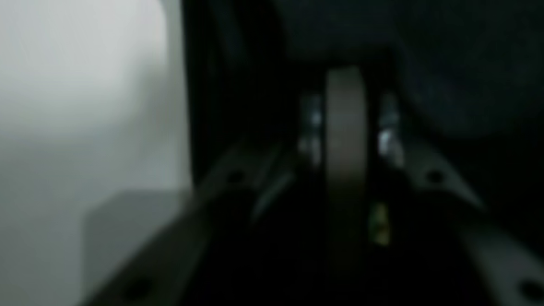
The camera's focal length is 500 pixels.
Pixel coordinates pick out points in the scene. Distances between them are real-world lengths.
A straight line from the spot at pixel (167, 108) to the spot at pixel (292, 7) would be 0.045 m long.
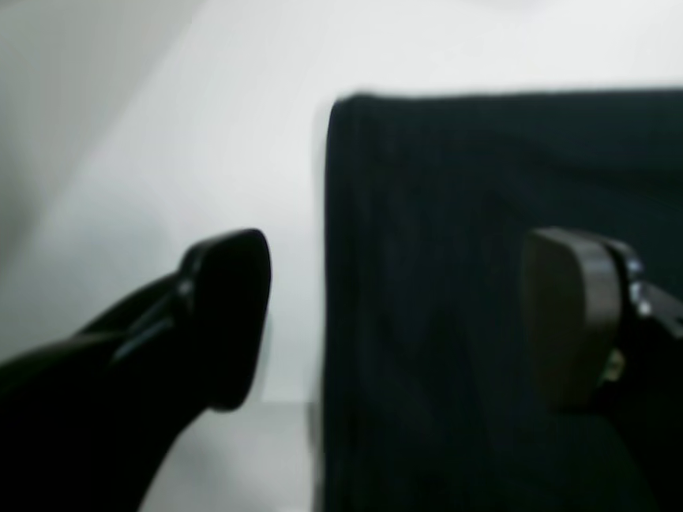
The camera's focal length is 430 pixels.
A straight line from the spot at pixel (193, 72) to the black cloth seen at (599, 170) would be 0.219 m long.
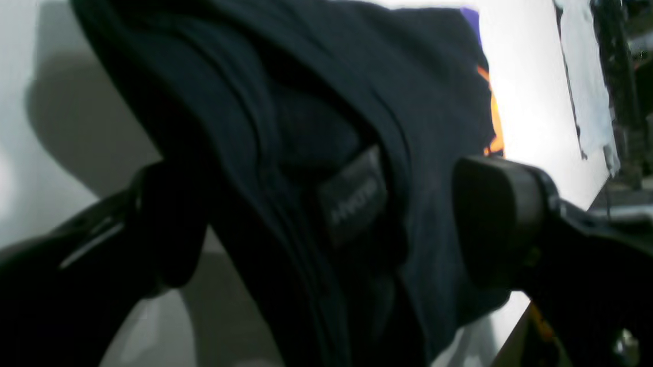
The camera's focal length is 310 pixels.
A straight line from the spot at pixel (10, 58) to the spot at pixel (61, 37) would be 0.013 m long.
